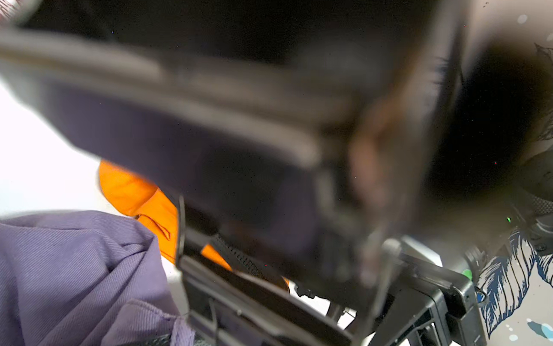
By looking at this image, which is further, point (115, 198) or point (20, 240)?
point (115, 198)

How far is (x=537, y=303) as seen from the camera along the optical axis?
575mm

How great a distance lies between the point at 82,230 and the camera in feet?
0.76

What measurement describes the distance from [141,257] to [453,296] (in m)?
0.24

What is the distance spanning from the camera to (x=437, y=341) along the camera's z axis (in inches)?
7.60

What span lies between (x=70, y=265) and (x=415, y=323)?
0.830 ft

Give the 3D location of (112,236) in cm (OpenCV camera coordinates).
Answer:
(-14.9, 5.4, 25.3)

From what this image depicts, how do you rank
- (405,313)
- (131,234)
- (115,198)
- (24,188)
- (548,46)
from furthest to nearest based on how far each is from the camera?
(548,46)
(115,198)
(24,188)
(131,234)
(405,313)

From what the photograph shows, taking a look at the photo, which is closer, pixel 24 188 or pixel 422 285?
pixel 422 285

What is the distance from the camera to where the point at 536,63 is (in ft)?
2.02

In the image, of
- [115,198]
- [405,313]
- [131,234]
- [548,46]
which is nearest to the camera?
[405,313]

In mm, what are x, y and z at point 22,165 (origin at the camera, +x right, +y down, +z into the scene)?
(-277, -7, 307)

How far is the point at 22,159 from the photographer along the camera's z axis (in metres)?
0.31

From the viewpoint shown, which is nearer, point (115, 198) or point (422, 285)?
point (422, 285)

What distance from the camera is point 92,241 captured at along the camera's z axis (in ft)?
0.76

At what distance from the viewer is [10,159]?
0.30 metres

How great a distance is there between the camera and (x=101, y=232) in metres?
0.25

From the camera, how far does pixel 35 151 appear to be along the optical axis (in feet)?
1.07

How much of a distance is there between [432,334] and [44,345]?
0.26m

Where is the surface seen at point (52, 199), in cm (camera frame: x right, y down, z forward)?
(-23.9, 2.7, 30.0)

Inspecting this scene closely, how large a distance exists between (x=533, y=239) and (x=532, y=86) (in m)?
0.55

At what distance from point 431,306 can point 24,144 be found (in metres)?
0.43

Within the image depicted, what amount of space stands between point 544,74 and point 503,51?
93 mm
